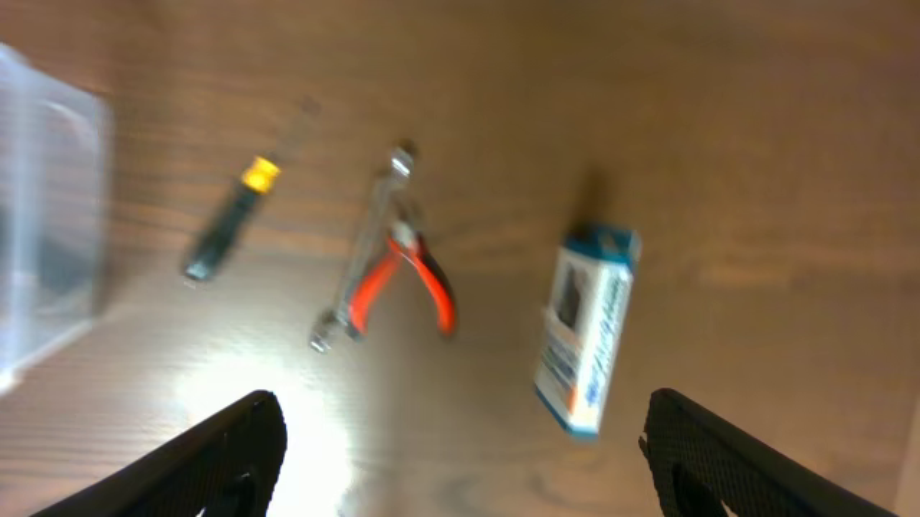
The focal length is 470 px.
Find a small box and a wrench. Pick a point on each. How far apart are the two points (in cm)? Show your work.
Small box: pixel (598, 252), depth ≈ 32.3 cm
Wrench: pixel (331, 323), depth ≈ 36.1 cm
Gap in the image plane ≈ 20.3 cm
Depth gap = 36.1 - 32.3 = 3.8 cm
Distance = √(gap in the image plane² + depth gap²) = √(20.3² + 3.8²) = 20.7 cm
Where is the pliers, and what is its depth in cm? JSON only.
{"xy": [407, 246], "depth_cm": 35.3}
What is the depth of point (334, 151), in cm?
34.3
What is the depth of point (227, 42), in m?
0.322
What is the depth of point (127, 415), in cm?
34.7
